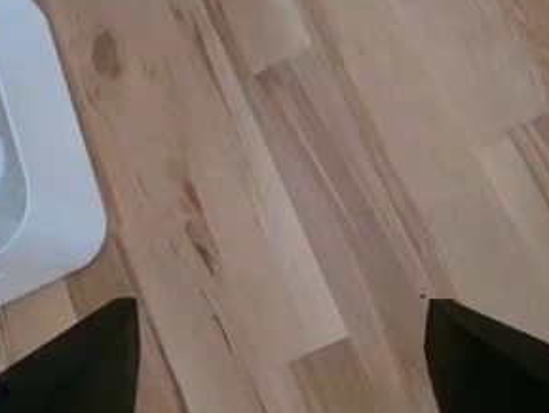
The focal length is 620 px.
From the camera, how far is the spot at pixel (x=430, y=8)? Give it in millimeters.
315 mm
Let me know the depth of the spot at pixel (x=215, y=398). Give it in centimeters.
29.9 cm
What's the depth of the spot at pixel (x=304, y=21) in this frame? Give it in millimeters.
331 mm
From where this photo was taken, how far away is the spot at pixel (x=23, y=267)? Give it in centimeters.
27.7 cm
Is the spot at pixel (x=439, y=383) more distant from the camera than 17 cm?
no
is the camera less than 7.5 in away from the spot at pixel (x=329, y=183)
no
